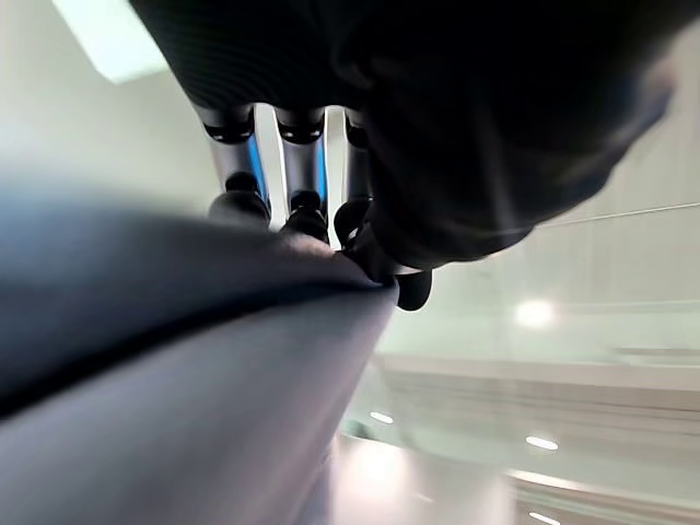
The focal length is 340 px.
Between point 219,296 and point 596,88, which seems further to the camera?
point 219,296

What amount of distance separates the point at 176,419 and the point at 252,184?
9.8 cm

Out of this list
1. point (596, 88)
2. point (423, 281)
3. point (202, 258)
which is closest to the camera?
point (596, 88)

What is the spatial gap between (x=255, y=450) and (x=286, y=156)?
4.02 inches

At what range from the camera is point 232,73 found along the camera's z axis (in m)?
0.069

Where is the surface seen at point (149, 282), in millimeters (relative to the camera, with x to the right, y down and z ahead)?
(-40, 0, 66)

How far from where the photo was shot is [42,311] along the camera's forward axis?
0.056 m

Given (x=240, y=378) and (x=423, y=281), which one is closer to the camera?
(x=240, y=378)

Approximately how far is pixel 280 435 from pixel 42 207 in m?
0.066

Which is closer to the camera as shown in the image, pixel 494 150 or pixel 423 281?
pixel 494 150

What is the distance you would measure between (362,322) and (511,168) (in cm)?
5.5

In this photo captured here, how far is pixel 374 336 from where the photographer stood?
10.5 cm

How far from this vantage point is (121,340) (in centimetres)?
6.2

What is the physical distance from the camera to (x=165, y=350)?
6.6cm

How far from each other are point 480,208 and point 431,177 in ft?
0.039

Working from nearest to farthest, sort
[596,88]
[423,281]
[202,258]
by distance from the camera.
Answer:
[596,88] → [202,258] → [423,281]

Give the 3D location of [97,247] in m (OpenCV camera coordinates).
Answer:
(-0.048, -0.006, 0.063)

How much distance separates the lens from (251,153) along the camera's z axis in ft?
0.415

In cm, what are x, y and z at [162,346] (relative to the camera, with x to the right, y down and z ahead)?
(-3.7, 1.2, 6.6)

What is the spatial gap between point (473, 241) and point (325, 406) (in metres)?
0.054

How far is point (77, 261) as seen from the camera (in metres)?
0.061

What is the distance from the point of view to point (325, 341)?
86 millimetres

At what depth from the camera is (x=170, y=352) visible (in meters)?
0.066
